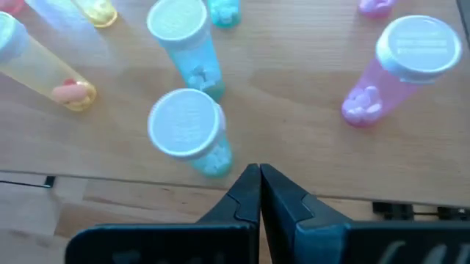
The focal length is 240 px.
Q1. Please work out how wide the white cap at (418, 48) is. Report lengths in millimeters. Use a full sentence.
A1. To fit around the white cap at (418, 48), the fingers should spread 27 millimeters.

Q2. what depth is the pale yellow bottle at (30, 63) at
Report lengths in millimeters. Use a full sentence.
A2. The camera is separated from the pale yellow bottle at (30, 63) by 120 millimeters.

Q3. How far is the white cap at (418, 48) from the pale yellow bottle at (30, 63) in millimeters? Use a full sentence.
A3. Going straight from the white cap at (418, 48) to the pale yellow bottle at (30, 63) covers 177 millimeters.

